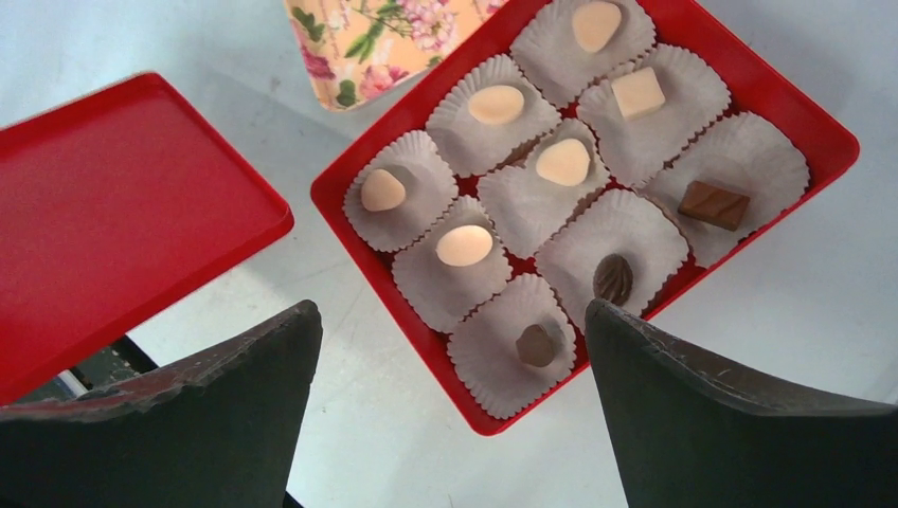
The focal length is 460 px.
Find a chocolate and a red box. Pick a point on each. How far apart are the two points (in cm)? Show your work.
Chocolate: pixel (712, 205), depth: about 27.5 cm
Red box: pixel (765, 94), depth: about 25.2 cm
Gap across the image: about 6.2 cm
Depth gap = 27.5 - 25.2 = 2.3 cm
Total distance = sqrt(gap across the image^2 + depth gap^2) = sqrt(6.2^2 + 2.3^2) = 6.6 cm
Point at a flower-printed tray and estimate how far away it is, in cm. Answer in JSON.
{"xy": [372, 41], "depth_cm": 37.0}
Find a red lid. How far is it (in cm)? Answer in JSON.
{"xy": [139, 206], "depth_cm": 27.9}
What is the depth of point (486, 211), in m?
0.311
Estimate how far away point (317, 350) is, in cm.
14.7
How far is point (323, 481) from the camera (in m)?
0.346
